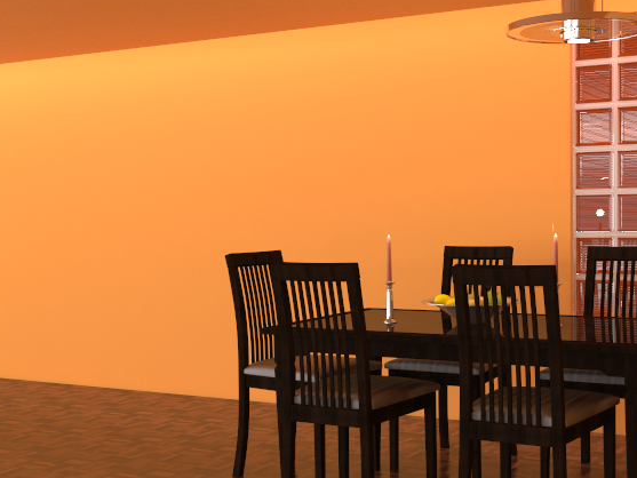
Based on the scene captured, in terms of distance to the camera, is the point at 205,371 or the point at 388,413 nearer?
the point at 388,413

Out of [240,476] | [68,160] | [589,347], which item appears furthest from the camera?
[68,160]

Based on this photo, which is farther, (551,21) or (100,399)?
(100,399)

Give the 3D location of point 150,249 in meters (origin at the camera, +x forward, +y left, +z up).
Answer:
(5.41, 0.88, -0.06)

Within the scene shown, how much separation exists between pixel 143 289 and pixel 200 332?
43 centimetres

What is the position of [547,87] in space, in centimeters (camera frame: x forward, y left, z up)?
(421, -96, 63)

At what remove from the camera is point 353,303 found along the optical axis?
2834 millimetres

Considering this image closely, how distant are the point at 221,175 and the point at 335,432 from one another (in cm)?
152

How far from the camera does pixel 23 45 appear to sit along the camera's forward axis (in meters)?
4.74

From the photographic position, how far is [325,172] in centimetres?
481

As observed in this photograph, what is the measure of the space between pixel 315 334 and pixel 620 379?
101 centimetres

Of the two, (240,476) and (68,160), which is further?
(68,160)

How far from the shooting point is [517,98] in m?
4.28

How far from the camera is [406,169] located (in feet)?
15.0

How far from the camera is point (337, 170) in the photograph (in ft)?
15.6

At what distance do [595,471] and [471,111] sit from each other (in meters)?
1.66

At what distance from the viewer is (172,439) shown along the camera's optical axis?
4270 millimetres

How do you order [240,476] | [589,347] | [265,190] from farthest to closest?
[265,190] > [240,476] > [589,347]

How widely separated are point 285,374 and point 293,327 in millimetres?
266

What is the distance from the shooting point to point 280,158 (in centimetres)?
494

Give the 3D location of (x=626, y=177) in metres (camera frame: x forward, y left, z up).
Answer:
(4.06, -1.25, 0.25)

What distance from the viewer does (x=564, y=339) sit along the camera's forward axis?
280 centimetres

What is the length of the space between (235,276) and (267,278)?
0.62ft
